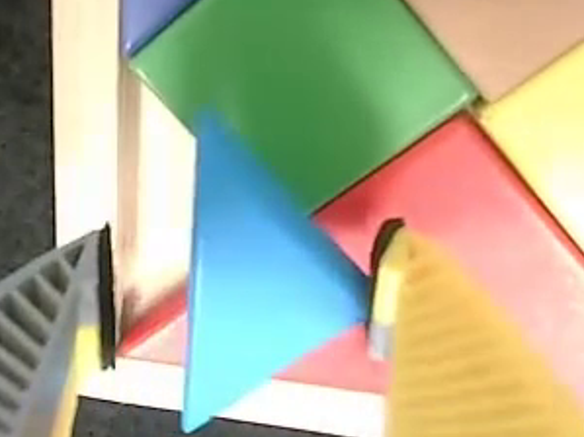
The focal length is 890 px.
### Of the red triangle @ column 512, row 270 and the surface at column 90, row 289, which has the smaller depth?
Of the red triangle @ column 512, row 270 and the surface at column 90, row 289, the lower depth value goes to the surface at column 90, row 289.

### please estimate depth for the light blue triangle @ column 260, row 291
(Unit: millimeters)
The light blue triangle @ column 260, row 291 is at a depth of 125 mm.

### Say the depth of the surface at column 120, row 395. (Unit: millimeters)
From where the picture was taken, the surface at column 120, row 395 is about 162 mm away.

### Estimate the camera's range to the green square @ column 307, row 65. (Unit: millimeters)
Along the camera's viewing axis, the green square @ column 307, row 65 is 130 mm out.

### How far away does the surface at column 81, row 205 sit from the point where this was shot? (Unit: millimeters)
Looking through the camera, the surface at column 81, row 205 is about 143 mm away.

